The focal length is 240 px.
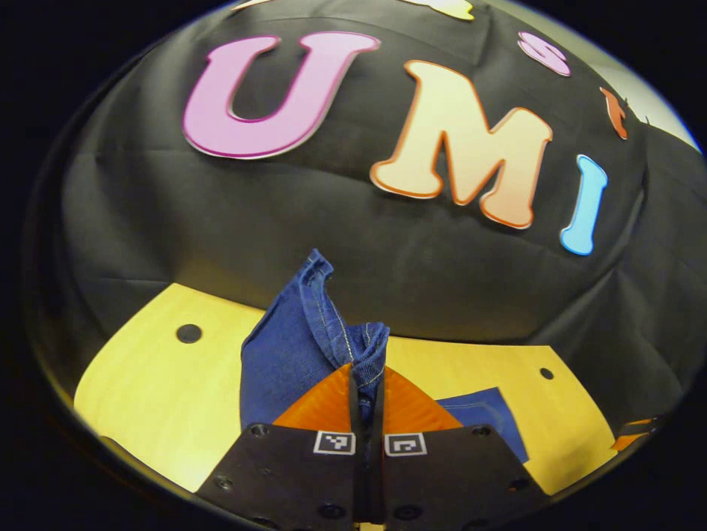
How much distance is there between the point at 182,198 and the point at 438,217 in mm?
485

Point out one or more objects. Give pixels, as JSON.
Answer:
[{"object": "cuffs", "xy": [349, 347]}]

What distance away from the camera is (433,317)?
18.52 inches

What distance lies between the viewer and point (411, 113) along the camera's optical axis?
0.30 metres

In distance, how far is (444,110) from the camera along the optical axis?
29.1cm

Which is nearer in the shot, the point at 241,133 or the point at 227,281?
the point at 241,133

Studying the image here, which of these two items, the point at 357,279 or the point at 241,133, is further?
the point at 357,279

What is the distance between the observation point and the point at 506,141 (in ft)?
1.01

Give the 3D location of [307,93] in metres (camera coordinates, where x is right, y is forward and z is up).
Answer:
(-0.078, 0.277, 0.301)

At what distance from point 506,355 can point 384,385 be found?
59.7cm

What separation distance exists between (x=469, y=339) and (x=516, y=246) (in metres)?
0.28

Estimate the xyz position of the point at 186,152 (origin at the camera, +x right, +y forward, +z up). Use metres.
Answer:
(-0.321, 0.321, 0.240)

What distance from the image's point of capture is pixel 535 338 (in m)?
0.54

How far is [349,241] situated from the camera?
40.4 centimetres

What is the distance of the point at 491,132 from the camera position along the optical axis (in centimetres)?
30.4

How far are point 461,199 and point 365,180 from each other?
6.53 inches

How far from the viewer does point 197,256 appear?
421mm
